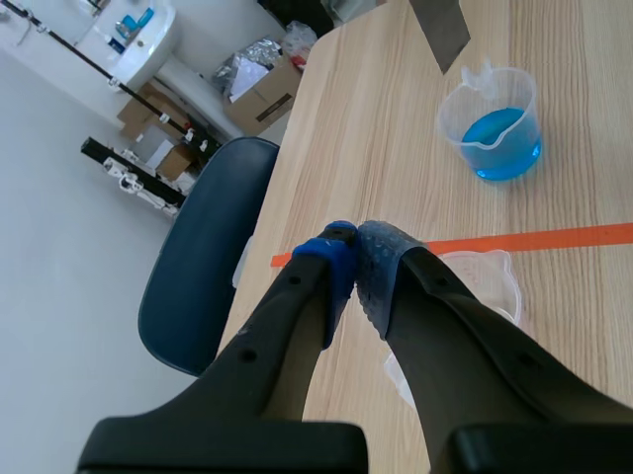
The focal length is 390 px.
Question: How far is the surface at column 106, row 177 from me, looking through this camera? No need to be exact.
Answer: 189 cm

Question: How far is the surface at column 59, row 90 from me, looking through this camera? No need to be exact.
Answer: 221 cm

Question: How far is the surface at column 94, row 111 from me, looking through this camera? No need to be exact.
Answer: 235 cm

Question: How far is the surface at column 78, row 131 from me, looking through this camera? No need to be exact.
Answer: 203 cm

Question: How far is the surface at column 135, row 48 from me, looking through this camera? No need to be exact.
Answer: 214 cm

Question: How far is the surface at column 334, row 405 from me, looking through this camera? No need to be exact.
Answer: 42 cm

